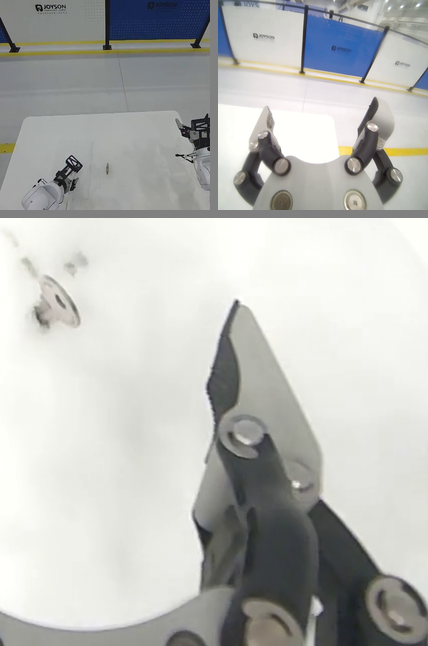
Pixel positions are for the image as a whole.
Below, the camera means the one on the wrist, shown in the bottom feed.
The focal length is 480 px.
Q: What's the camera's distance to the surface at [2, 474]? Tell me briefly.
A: The surface at [2, 474] is at a depth of 18.8 cm.
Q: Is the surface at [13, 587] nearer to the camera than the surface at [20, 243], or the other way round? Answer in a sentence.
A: Of the surface at [20, 243] and the surface at [13, 587], nearest the camera position is the surface at [20, 243].
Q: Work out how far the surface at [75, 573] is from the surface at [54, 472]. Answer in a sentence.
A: The distance separating the surface at [75, 573] and the surface at [54, 472] is roughly 4.2 cm.
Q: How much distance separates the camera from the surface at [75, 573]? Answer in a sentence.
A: The distance between the lens and the surface at [75, 573] is 20.0 cm.
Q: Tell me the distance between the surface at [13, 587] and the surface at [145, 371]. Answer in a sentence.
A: Between the surface at [13, 587] and the surface at [145, 371], the distance is 10.9 cm.
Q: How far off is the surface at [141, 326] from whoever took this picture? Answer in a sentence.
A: In camera coordinates, the surface at [141, 326] has a depth of 16.8 cm.
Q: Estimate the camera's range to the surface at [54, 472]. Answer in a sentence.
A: From the viewpoint of this photo, the surface at [54, 472] is 18.7 cm away.
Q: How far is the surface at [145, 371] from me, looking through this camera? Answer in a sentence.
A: Looking through the camera, the surface at [145, 371] is about 17.3 cm away.
